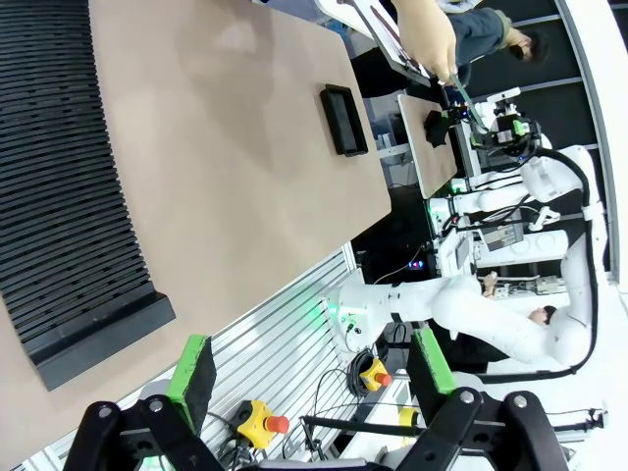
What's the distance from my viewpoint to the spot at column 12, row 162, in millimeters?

260

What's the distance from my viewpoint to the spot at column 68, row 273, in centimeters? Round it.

31

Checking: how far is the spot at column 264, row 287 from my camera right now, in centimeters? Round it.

59

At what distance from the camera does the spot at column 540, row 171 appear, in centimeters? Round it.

68

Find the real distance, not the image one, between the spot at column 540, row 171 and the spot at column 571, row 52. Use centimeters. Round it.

427

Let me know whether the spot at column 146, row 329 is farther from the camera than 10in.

Yep.

